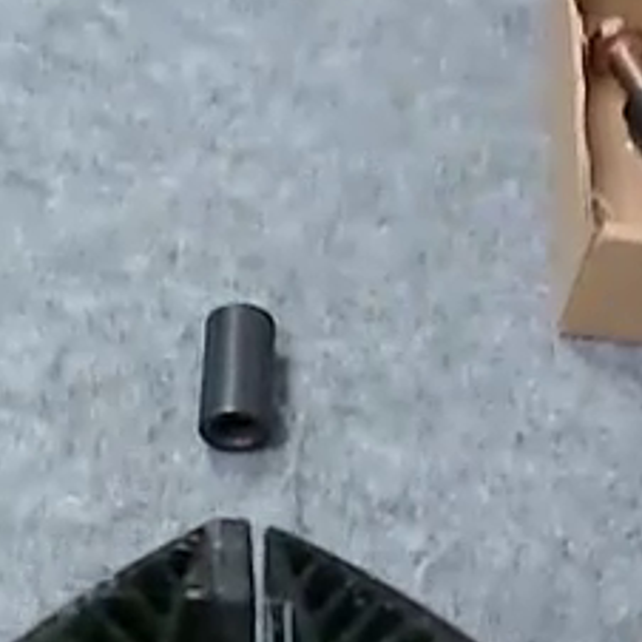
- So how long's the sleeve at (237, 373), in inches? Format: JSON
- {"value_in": 1.5}
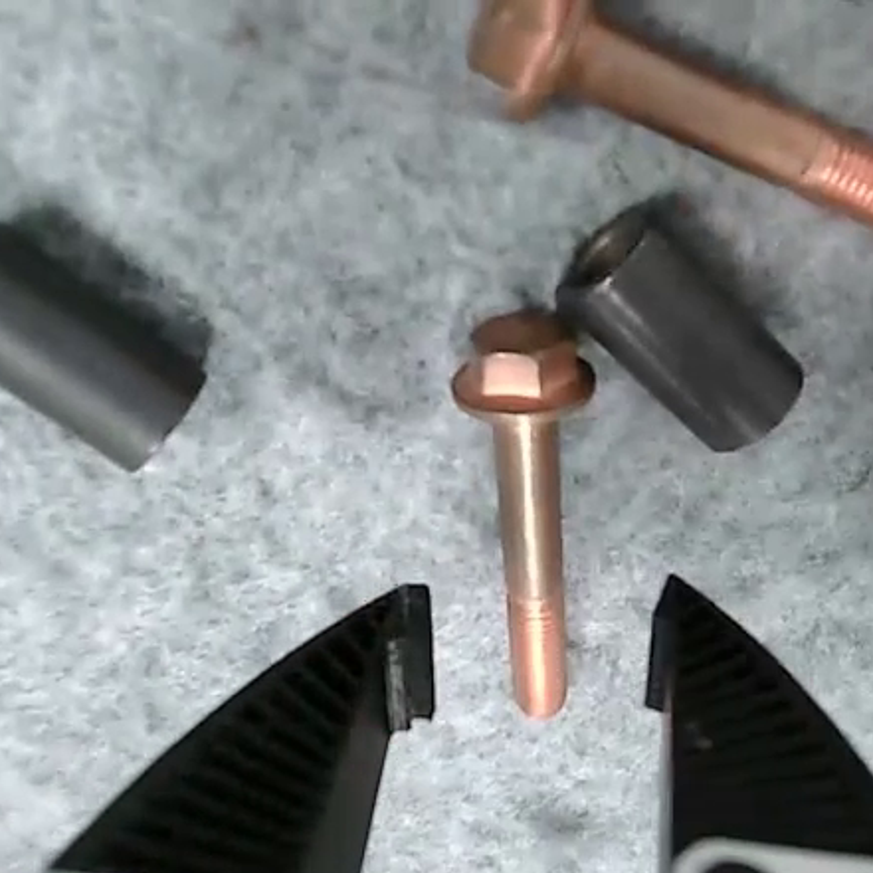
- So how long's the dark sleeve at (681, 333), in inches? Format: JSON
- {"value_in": 1.5}
